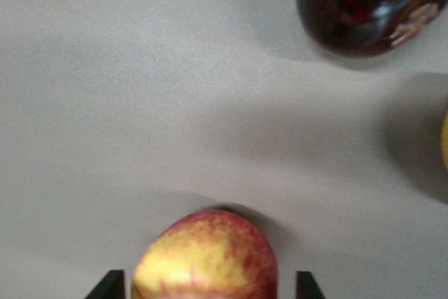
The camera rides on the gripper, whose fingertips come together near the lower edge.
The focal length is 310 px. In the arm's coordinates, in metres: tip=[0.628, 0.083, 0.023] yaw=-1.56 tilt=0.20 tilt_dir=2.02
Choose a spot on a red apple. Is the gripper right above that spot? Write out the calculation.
Red apple: at (205, 281)
Going straight down, the gripper lands at: (210, 289)
Offset right in the picture: about 0.008 m
Offset up in the picture: about 0.026 m
Picture right, in the arm's axes = (cos(yaw), sin(yaw)) = (cos(-1.56), sin(-1.56)) = (0.011, -1.000)
Picture up, in the arm's axes = (-sin(yaw), cos(yaw)) = (1.000, 0.011)
Move = offset right * picture right + offset up * picture up = 0.008 * (0.011, -1.000) + 0.026 * (1.000, 0.011) = (0.026, -0.008) m
Target = tip + move = (0.628, 0.083) + (0.026, -0.008) = (0.654, 0.075) m
Distance to move = sqrt(0.026^2 + (-0.008)^2) = 0.027 m
Lined up (within 0.02 m)? 0.027 >= 0.02, so no
